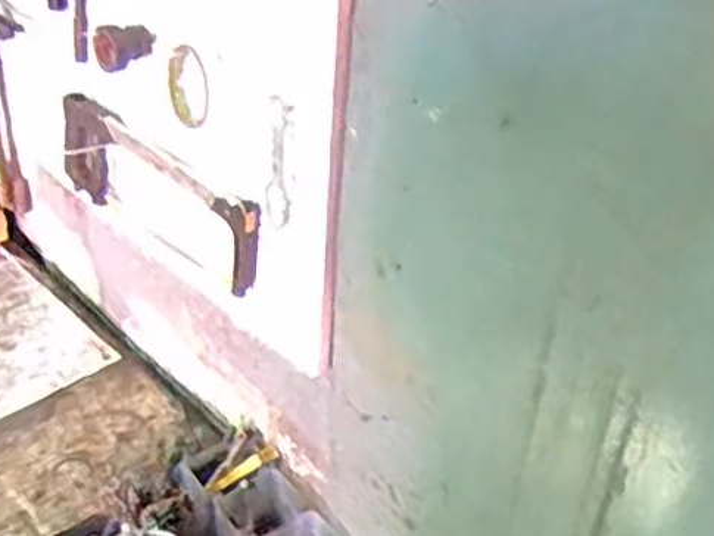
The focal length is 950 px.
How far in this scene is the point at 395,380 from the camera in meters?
1.05

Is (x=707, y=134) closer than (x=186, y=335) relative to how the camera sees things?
Yes

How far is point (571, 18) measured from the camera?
2.299 ft

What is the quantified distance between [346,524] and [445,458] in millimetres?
263

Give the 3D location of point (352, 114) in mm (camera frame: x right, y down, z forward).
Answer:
(-4, -148, 915)

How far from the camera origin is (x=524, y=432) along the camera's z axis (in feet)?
2.96

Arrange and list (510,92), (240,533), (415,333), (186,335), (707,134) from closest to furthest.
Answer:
(707,134)
(510,92)
(415,333)
(240,533)
(186,335)

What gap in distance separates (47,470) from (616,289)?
90.8cm

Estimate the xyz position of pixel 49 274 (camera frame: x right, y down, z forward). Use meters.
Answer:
(-0.550, 0.012, 1.696)

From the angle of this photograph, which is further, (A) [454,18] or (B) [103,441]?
(B) [103,441]

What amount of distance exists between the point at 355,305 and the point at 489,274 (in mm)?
233

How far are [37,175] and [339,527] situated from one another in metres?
0.84

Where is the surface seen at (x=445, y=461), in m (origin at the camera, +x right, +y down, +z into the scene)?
(0.096, 0.211, 1.041)

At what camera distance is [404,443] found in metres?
1.08

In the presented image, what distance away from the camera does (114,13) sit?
107.1cm

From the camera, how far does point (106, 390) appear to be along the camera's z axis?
144.7 cm

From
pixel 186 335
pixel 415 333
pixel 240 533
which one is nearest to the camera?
pixel 415 333

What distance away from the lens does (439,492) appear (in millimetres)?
1066

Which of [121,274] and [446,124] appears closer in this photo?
[446,124]

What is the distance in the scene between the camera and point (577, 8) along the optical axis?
2.278 ft

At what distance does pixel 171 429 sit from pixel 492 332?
2.218ft

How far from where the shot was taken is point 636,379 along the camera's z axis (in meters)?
0.77

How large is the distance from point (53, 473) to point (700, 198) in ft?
3.25
